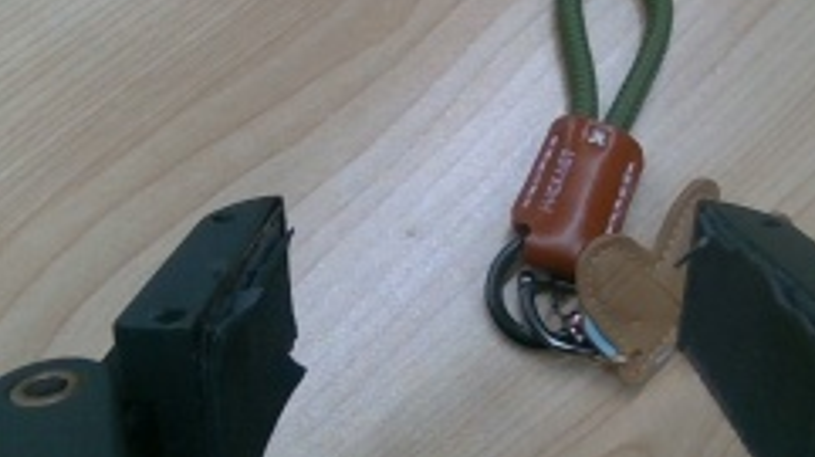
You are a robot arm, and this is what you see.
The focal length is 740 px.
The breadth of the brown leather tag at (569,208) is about 2.5 cm.
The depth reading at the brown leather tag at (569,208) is 17.4 cm.
